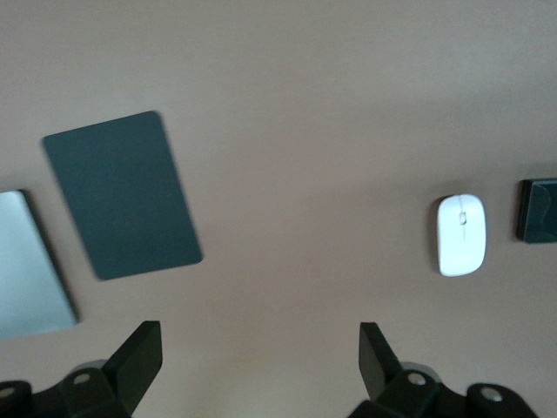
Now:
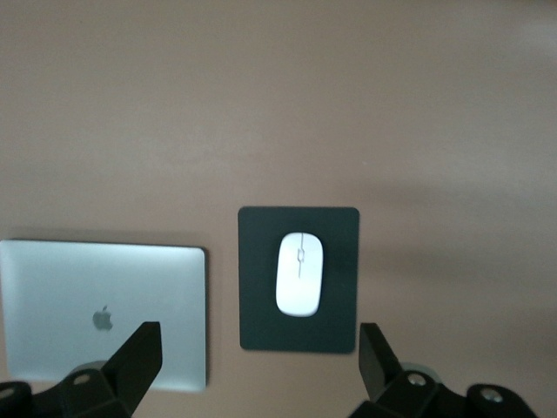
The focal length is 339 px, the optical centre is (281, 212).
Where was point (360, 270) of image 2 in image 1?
[184, 176]
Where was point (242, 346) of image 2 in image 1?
[100, 277]
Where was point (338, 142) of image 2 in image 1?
[117, 40]
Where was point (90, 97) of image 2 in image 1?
out of view
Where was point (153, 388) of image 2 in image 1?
[32, 334]
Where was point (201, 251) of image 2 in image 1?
[17, 191]
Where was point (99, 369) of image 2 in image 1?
on the gripper
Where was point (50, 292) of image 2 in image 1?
out of view
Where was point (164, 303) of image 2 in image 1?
[4, 252]
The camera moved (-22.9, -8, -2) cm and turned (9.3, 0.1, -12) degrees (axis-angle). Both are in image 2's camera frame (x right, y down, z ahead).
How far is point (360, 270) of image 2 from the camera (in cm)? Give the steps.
Same point in image 1: (184, 176)
Lens distortion: small
Without the rotation = (184, 176) rotated by (-9.3, -0.1, 12) degrees = (188, 211)
Parallax in x = 188 − 360 = -172 px
Pixels from centre = 188 − 281 = -93 px
Depth = (focal length × move right − pixels from centre × move ahead) ÷ parallax = (339 × (-22.9) − (-93) × (-2)) ÷ (-172) = (-7763.1 − 186) ÷ (-172) = -7949.1 ÷ (-172) = 46.2 cm
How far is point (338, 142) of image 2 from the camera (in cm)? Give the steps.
Same point in image 1: (117, 40)
Lens distortion: small
Without the rotation = (117, 40) rotated by (-9.3, -0.1, 12) degrees = (159, 77)
Parallax in x = 159 − 338 = -179 px
Pixels from centre = 159 − 281 = -122 px
Depth = (focal length × move right − pixels from centre × move ahead) ÷ parallax = (339 × (-22.9) − (-122) × (-2)) ÷ (-179) = (-7763.1 − 244) ÷ (-179) = -8007.1 ÷ (-179) = 44.7 cm
